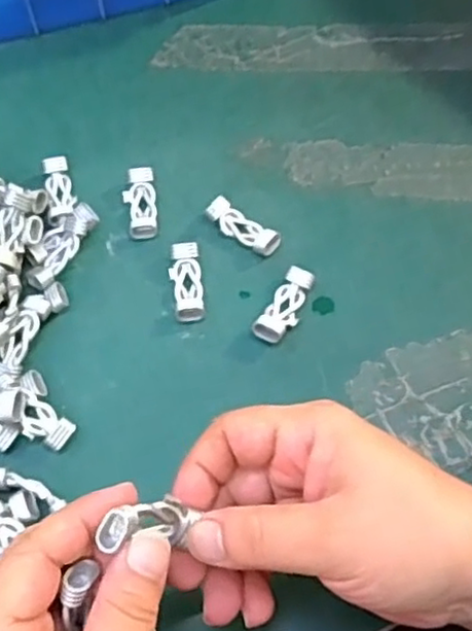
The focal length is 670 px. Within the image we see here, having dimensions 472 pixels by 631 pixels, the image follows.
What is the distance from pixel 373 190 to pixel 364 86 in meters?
0.08

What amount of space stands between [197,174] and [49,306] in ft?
0.40

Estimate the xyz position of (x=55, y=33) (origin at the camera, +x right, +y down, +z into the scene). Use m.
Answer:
(-0.125, -0.195, 0.448)

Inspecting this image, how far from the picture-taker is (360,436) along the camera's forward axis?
0.814 ft

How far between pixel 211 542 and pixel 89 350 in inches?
5.43

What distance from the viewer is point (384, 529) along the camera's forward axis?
0.23 metres

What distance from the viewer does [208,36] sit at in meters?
0.45

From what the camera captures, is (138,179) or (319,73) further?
(319,73)

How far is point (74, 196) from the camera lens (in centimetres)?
38.7

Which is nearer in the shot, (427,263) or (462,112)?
(427,263)

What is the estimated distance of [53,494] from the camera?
1.005 ft

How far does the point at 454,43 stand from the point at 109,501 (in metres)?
0.37

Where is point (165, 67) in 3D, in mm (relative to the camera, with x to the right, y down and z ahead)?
(-47, -164, 435)

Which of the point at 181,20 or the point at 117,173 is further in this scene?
the point at 181,20

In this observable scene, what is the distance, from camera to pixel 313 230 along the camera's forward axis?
0.38 m

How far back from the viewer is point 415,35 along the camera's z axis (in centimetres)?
45.1

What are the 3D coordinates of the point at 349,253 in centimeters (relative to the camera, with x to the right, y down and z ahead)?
(6.2, -3.4, 37.5)

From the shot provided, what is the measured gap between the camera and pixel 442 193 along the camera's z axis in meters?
0.39

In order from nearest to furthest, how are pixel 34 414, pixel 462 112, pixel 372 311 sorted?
pixel 34 414, pixel 372 311, pixel 462 112

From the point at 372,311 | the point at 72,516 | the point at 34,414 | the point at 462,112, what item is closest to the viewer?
the point at 72,516

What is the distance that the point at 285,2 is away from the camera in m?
0.46

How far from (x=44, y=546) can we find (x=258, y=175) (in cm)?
25.1

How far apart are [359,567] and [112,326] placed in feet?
0.59
